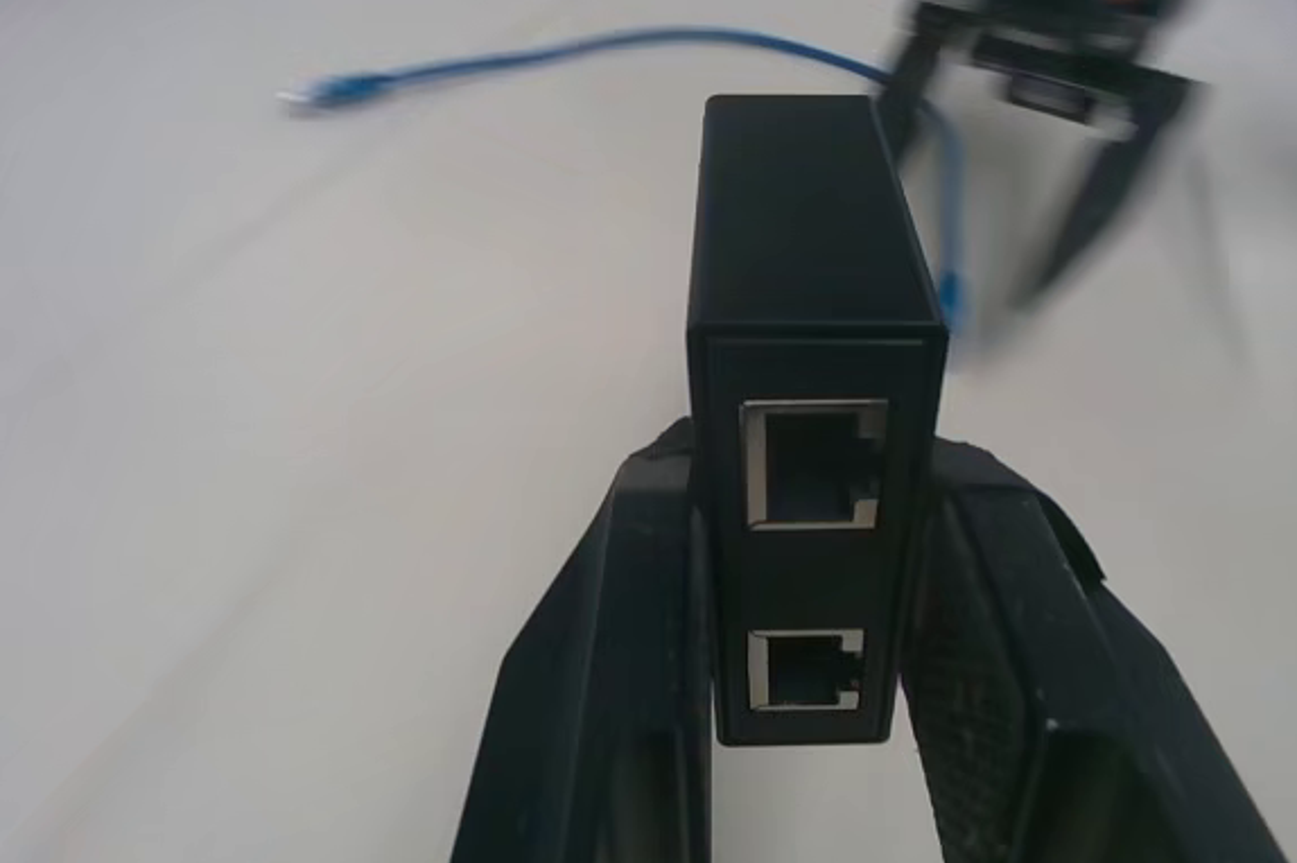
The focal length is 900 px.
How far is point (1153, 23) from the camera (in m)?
0.254
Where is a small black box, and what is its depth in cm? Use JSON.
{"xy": [816, 324], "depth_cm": 7.1}
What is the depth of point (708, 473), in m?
0.076
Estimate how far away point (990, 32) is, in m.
0.273
